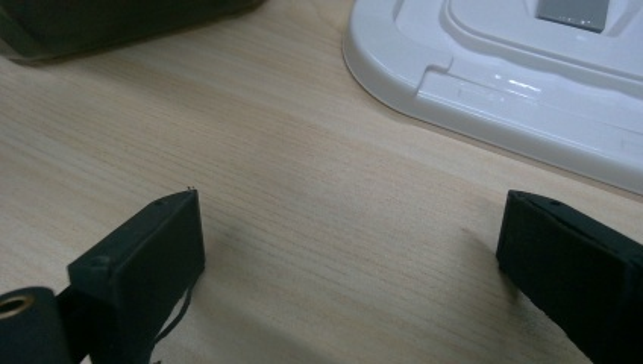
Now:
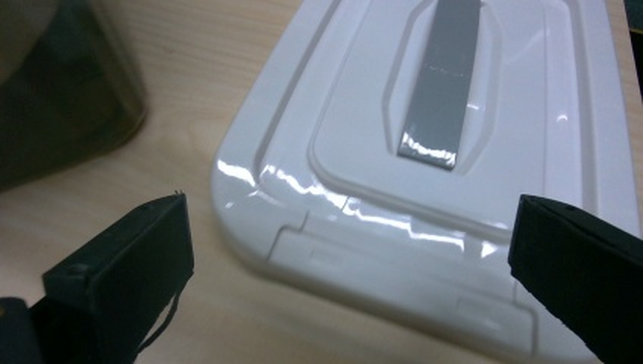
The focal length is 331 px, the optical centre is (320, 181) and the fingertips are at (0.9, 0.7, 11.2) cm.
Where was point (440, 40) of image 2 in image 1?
out of view
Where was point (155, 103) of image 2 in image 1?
out of view
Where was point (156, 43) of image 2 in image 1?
out of view
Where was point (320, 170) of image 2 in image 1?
[458, 26]
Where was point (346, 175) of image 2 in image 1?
[487, 30]
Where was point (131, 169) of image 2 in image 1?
[261, 29]
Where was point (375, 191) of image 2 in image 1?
[519, 46]
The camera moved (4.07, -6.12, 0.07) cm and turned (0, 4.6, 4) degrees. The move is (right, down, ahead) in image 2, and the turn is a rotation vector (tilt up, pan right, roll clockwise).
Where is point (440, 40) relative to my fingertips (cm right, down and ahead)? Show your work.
Match in image 1: out of view, so can't triangulate
Estimated depth ≈ 17.9 cm
Right of the camera = (x − centre x) × depth / focal length = (440 − 320) × 17.9 / 331 = 6.5 cm
Down from the camera = (y − centre y) × depth / focal length = (40 − 181) × 17.9 / 331 = -7.6 cm
Offset = (right, down, depth) − fingertips = (6.5, -7.6, 17.9) − (0.9, 0.7, 11.2) = (5.6, -8.3, 6.7) cm
Between the fingers? no
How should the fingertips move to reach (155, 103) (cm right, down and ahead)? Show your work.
Match in image 1: out of view, so can't triangulate
Estimated depth ≈ 16.3 cm
Right of the camera = (x − centre x) × depth / focal length = (155 − 320) × 16.3 / 331 = -8.1 cm
Down from the camera = (y − centre y) × depth / focal length = (103 − 181) × 16.3 / 331 = -3.8 cm
Offset = (right, down, depth) − fingertips = (-8.1, -3.8, 16.3) − (0.9, 0.7, 11.2) = (-9.0, -4.5, 5.1) cm
Between the fingers? no
